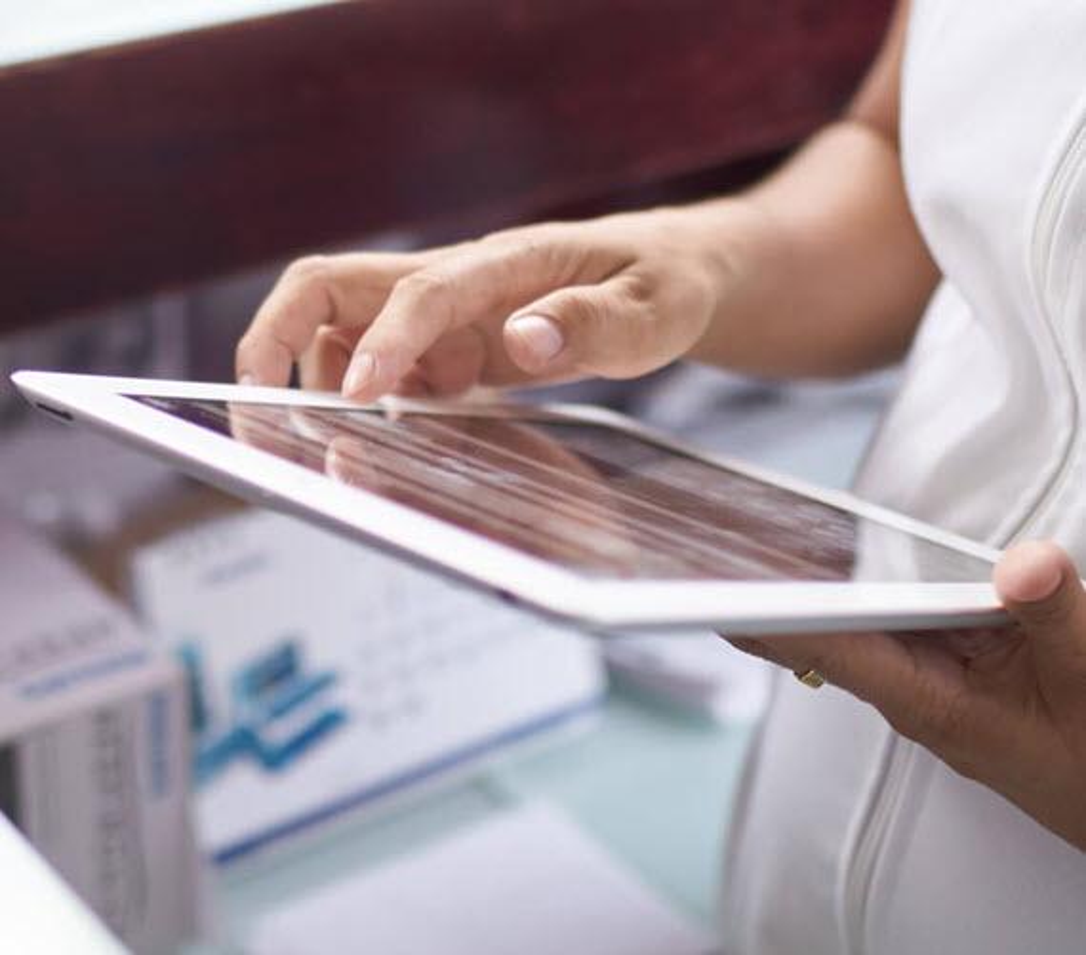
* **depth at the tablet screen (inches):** 25
